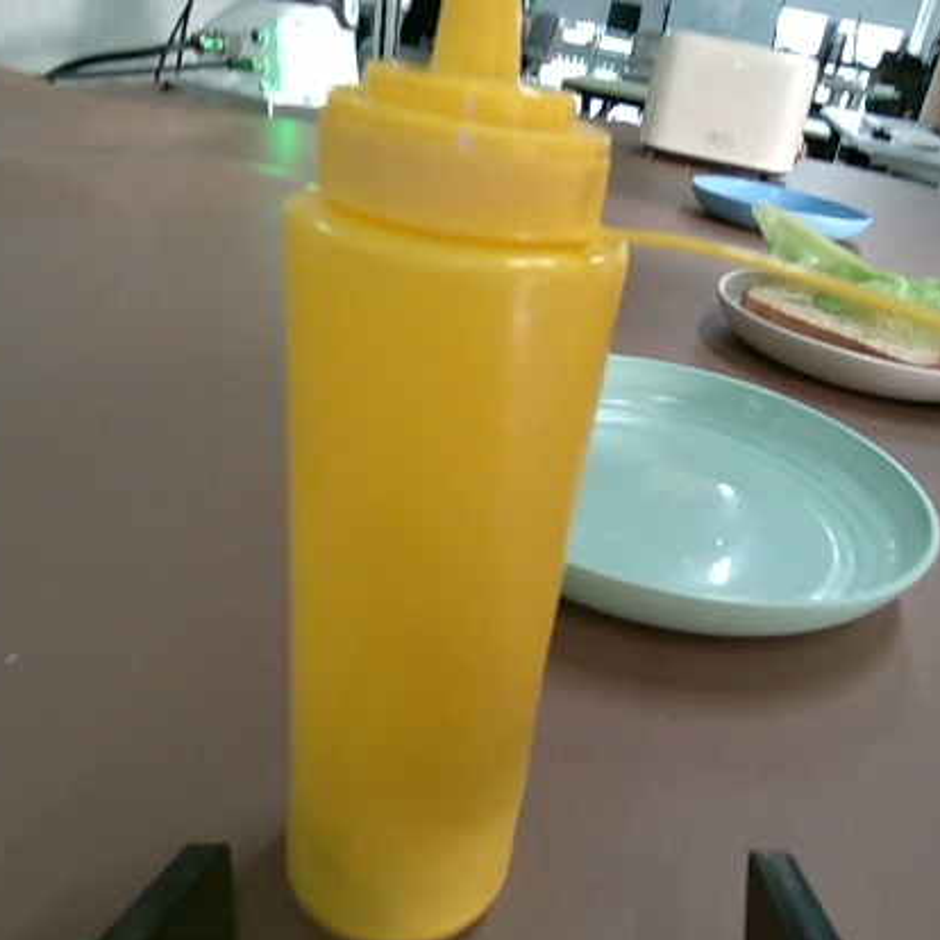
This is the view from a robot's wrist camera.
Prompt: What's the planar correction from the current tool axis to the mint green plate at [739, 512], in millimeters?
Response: Move 85 mm right and 53 mm up.

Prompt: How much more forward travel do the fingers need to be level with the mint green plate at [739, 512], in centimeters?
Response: 18.7 cm in the pointing direction.

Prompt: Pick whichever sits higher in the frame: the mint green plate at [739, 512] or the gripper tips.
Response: The mint green plate at [739, 512] is higher in the frame.

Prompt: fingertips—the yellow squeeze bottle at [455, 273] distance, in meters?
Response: I'd put it at 0.110 m.

